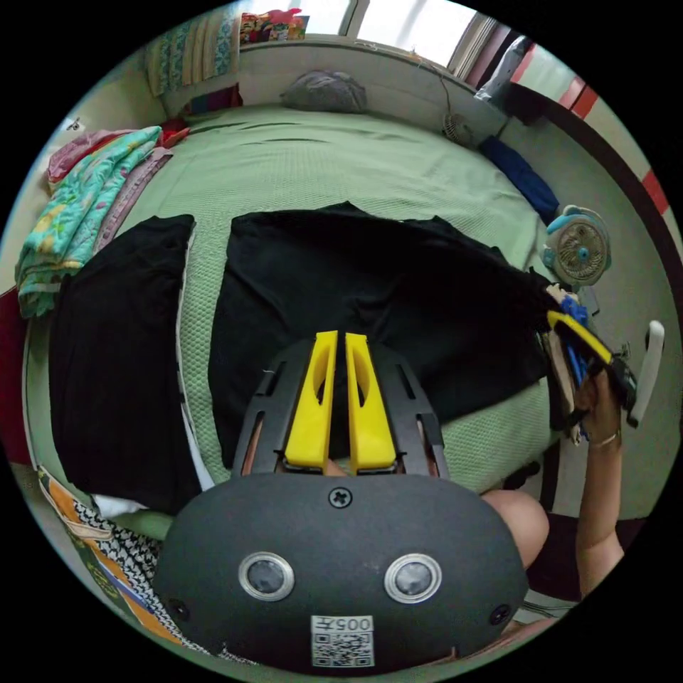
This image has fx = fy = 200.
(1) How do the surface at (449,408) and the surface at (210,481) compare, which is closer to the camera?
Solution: the surface at (210,481)
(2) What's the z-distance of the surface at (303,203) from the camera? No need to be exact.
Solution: 10 inches
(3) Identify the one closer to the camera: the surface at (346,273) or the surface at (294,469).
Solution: the surface at (294,469)
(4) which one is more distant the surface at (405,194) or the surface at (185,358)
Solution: the surface at (405,194)
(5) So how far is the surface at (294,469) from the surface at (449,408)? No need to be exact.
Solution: 8 inches
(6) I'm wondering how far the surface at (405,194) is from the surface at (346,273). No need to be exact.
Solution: 9 inches
